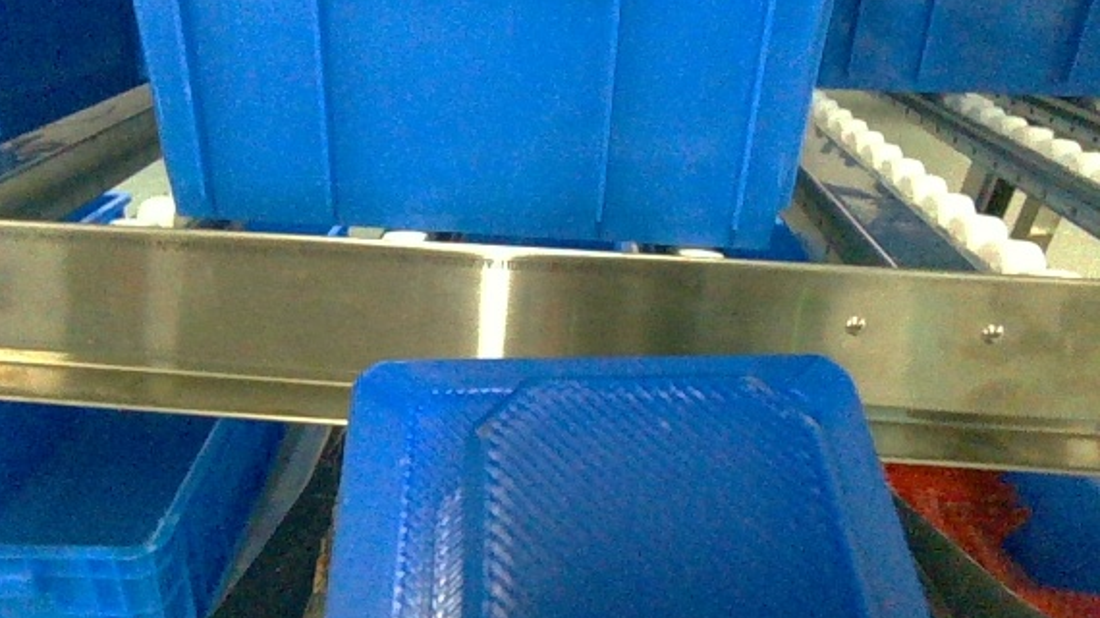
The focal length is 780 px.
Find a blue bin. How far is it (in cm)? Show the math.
Pixel: (651, 530)
Endpoints: (336, 530), (900, 530)
Apparent span = 900 - 336 = 564 px
Actual span ≈ 4.7 cm
Depth = focal length * actual span / apparent span = 780 * 4.7 / 564 = 6.5 cm
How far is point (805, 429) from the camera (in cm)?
6.9
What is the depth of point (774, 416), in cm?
7.0
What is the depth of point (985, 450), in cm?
34.7
